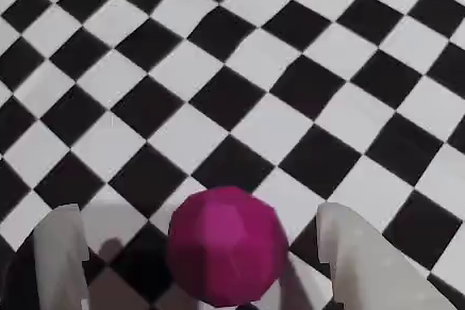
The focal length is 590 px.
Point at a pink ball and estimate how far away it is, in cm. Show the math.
Pixel: (228, 243)
Edge pixels: (168, 246), (286, 246)
Size in pixels = 286 - 168 = 118 px
Real size: about 3.2 cm
Depth = focal length * real size / size in pixels = 590 * 3.2 / 118 = 16.0 cm
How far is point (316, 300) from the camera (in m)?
0.168
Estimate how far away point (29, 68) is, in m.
0.219
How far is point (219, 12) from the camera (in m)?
0.225
